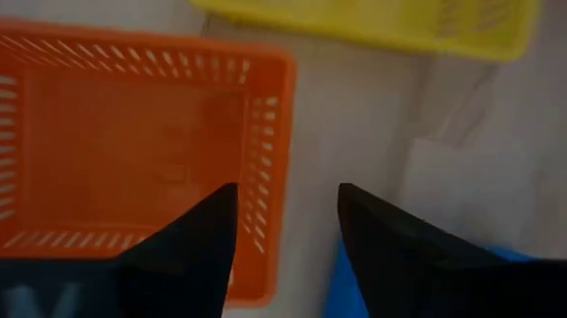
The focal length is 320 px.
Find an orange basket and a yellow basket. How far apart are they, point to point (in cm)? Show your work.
Orange basket: pixel (110, 121), depth ≈ 17.9 cm
Yellow basket: pixel (458, 10), depth ≈ 18.2 cm
Difference across the image ≈ 21.0 cm
Depth difference = 18.2 - 17.9 = 0.3 cm
Total distance = sqrt(difference across the image^2 + depth difference^2) = sqrt(21.0^2 + 0.3^2) = 21.0 cm
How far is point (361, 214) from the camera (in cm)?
8.6
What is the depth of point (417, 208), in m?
0.208
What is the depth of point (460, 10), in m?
0.180
